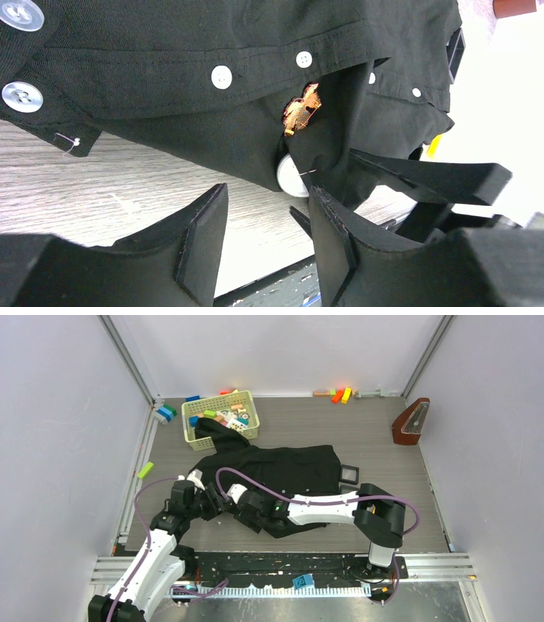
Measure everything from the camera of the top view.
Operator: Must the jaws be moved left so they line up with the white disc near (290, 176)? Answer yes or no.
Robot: no
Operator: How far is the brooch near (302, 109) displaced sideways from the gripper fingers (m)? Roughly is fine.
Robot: 0.03m to the right
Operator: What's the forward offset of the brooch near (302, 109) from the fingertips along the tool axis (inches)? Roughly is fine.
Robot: 3in
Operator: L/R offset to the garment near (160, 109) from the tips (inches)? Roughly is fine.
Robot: 2in to the left
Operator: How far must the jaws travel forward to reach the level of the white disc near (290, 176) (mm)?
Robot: 43mm
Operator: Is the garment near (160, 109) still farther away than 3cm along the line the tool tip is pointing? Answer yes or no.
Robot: no
